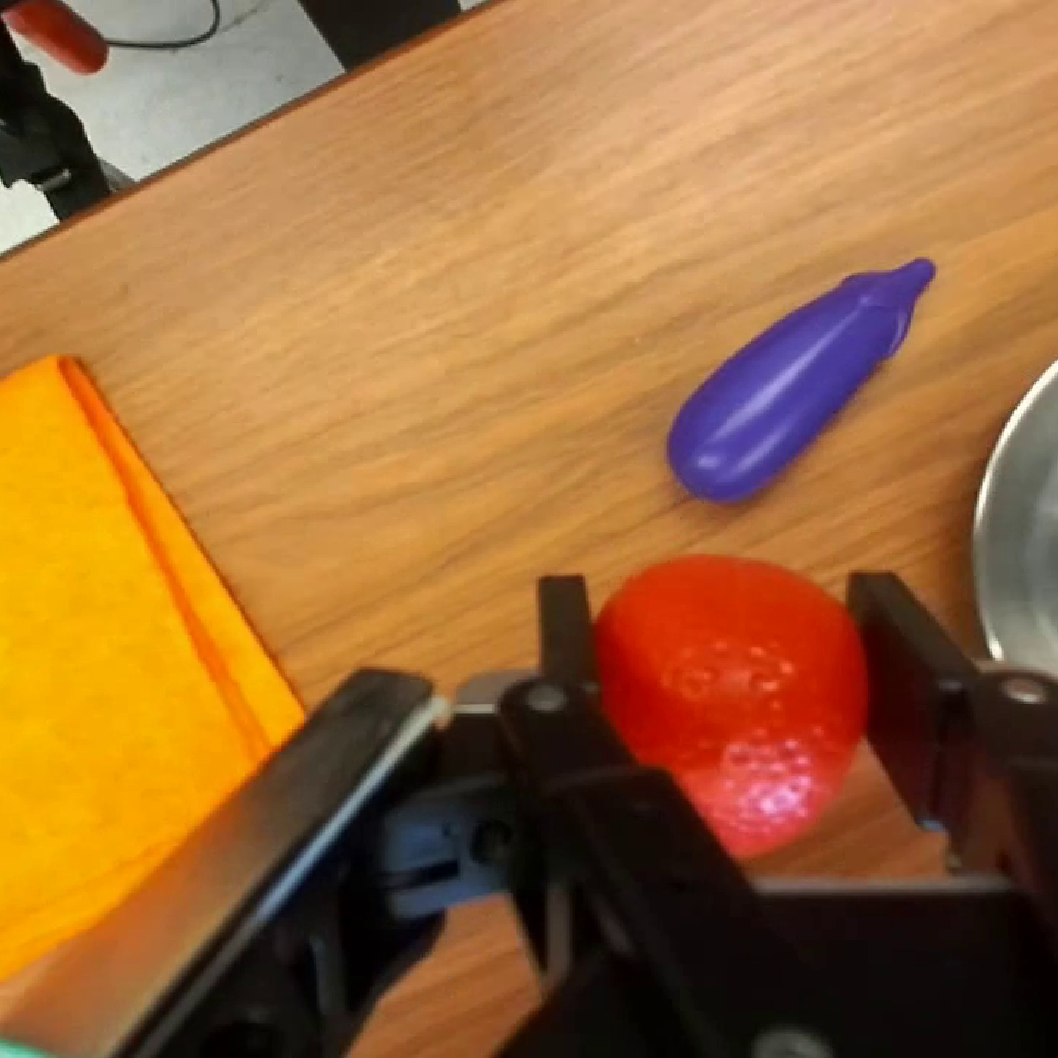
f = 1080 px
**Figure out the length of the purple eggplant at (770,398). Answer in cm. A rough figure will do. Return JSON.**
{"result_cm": 9}

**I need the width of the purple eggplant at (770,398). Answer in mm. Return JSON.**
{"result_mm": 29}

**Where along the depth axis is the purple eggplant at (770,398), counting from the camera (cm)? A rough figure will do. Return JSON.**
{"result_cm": 28}

